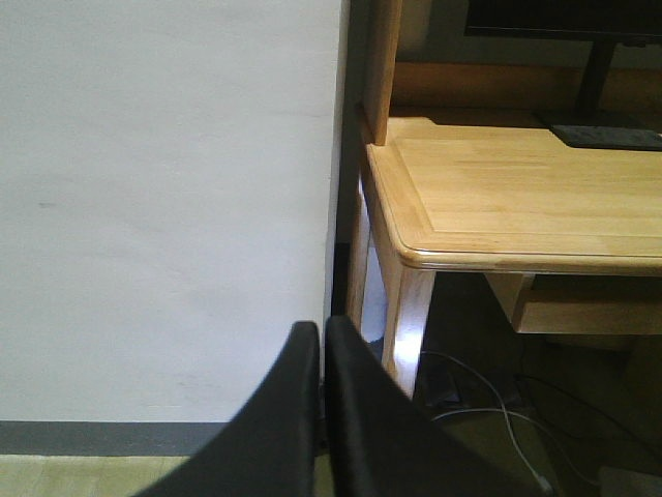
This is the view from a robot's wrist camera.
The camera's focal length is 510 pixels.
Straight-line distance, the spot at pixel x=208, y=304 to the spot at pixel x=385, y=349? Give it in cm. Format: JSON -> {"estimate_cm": 39.3}
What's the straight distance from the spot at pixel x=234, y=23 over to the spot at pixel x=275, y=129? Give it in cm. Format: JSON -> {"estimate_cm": 15.5}
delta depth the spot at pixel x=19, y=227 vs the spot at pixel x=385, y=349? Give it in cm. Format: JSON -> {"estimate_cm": 17.4}
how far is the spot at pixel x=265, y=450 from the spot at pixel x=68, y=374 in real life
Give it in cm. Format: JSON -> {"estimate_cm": 107.6}
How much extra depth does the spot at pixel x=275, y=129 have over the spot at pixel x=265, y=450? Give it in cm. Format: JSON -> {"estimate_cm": 68.6}
